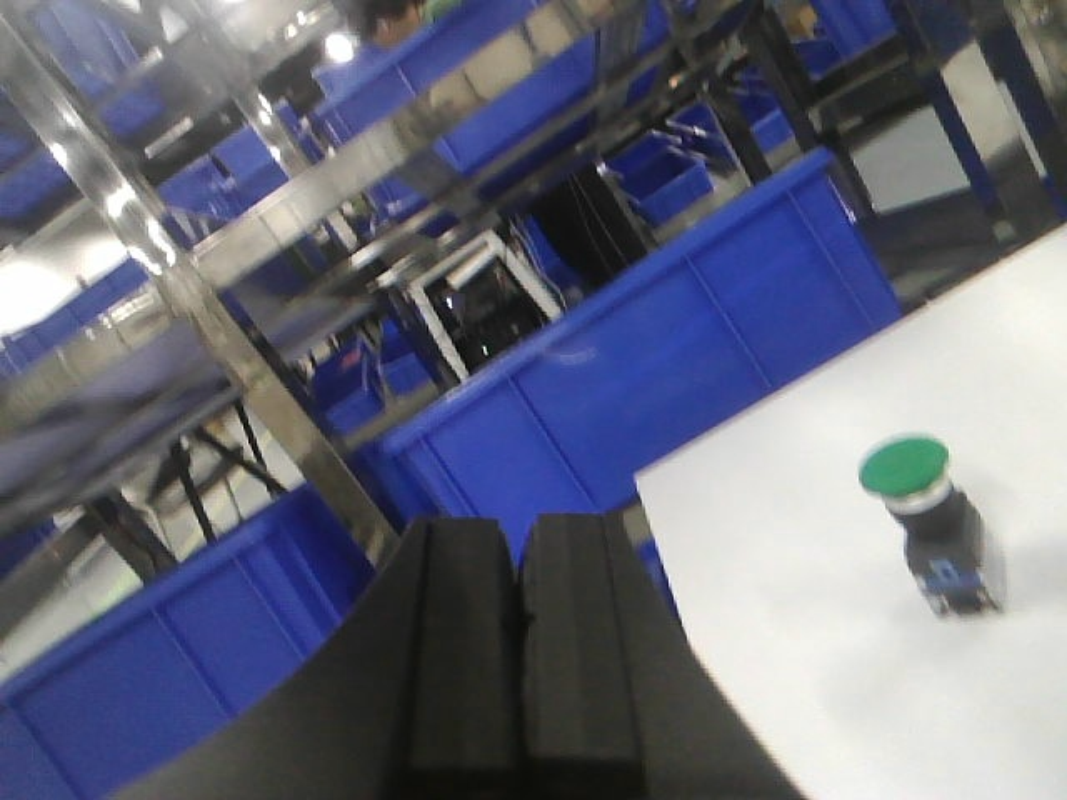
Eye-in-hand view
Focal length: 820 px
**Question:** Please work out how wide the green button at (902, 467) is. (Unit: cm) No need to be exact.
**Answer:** 4 cm

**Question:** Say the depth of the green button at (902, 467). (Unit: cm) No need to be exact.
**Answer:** 36 cm

